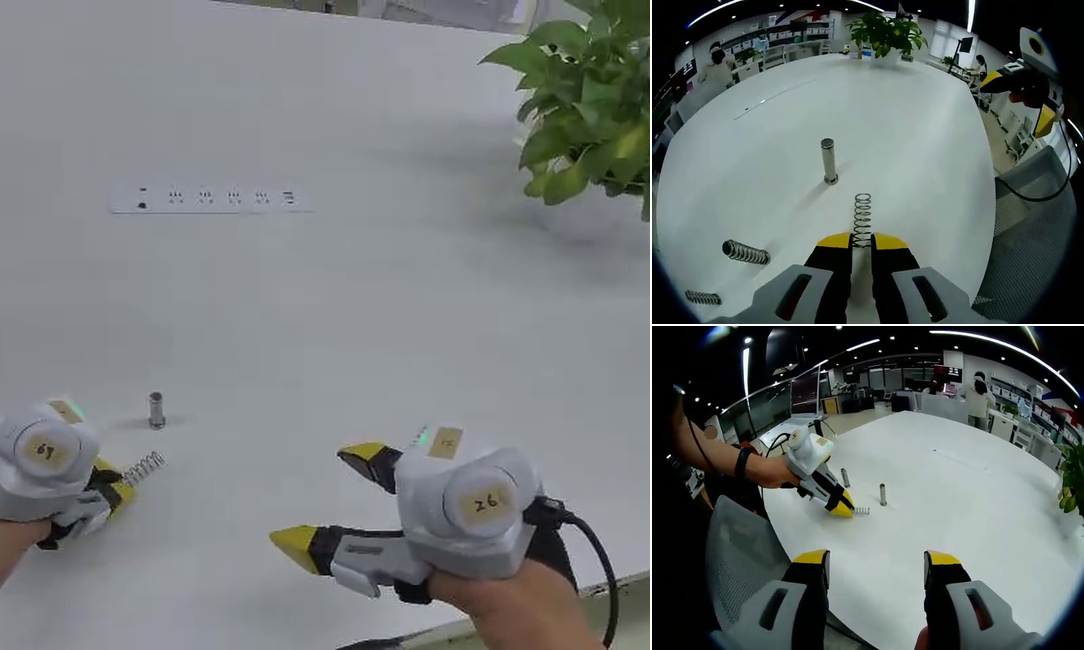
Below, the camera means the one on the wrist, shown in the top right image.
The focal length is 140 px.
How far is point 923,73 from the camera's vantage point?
28.04 inches

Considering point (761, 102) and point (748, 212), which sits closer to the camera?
point (748, 212)

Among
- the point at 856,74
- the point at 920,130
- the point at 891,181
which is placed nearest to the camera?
the point at 891,181

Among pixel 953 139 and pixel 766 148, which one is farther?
pixel 953 139

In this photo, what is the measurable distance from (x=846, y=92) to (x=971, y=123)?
1.236ft

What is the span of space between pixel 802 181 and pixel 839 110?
16.8 cm

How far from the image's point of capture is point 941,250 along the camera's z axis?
0.400 ft

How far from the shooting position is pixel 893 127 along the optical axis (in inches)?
9.69

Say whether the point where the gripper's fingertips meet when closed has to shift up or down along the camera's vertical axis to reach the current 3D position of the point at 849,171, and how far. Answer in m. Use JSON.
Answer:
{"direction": "up", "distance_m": 0.054}

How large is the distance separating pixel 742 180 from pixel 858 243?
176 millimetres

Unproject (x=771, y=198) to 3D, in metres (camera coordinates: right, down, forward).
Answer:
(-0.109, 0.036, 0.139)

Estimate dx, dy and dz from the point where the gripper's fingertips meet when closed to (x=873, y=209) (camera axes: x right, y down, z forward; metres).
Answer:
(0.006, -0.014, 0.032)

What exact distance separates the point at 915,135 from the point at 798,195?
21.0cm

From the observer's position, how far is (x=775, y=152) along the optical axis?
18.2 centimetres

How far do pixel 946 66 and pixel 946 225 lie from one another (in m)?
3.765

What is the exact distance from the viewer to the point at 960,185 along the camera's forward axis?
180 millimetres

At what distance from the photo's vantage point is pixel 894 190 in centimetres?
16.6

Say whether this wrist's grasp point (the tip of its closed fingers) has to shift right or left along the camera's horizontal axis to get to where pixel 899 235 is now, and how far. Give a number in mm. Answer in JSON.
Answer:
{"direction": "right", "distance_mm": 32}

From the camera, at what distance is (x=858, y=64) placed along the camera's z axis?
0.604 meters

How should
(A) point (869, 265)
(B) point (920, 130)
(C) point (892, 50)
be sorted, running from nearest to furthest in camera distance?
(A) point (869, 265)
(B) point (920, 130)
(C) point (892, 50)

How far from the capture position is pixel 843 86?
358mm

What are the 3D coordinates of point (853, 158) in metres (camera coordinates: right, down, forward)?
(-0.016, -0.012, 0.189)

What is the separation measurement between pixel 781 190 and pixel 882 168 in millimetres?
130

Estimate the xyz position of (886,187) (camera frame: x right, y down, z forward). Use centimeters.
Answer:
(2.6, 2.3, 16.7)

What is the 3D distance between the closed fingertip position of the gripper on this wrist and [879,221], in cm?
2.7

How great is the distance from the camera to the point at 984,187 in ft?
0.602

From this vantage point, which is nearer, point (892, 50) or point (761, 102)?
point (761, 102)
